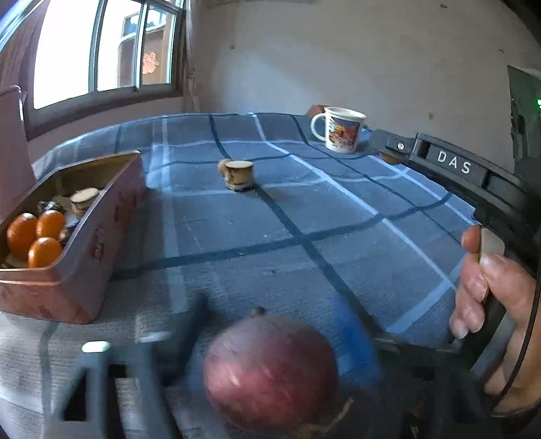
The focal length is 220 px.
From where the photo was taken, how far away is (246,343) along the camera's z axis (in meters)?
0.065

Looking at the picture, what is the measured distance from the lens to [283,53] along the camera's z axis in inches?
78.11

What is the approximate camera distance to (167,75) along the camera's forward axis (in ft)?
5.851

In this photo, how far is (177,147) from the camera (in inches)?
14.47

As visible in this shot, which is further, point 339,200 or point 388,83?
point 388,83

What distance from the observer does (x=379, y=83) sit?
6.556 feet

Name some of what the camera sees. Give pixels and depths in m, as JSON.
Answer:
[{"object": "blue checked cloth", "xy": [268, 232], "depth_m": 0.188}, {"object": "short cut stub", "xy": [238, 173], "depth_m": 0.241}, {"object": "large reddish-purple fruit", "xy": [272, 371], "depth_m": 0.055}, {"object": "open pink tin box", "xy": [89, 239], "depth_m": 0.104}]

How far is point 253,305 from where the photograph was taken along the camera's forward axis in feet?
0.404

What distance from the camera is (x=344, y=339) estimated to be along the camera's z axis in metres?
0.107

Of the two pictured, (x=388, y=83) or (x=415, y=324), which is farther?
(x=388, y=83)

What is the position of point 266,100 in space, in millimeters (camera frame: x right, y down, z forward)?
(-43, -1408, 2330)

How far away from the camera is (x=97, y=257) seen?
111 millimetres

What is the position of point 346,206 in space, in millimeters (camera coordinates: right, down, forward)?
(87, -16, 244)

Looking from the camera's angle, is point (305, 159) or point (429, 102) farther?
point (429, 102)

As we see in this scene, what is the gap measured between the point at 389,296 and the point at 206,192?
205mm

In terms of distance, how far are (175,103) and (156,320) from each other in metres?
2.475

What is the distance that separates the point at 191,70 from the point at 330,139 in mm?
2326

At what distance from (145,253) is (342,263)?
0.153 metres
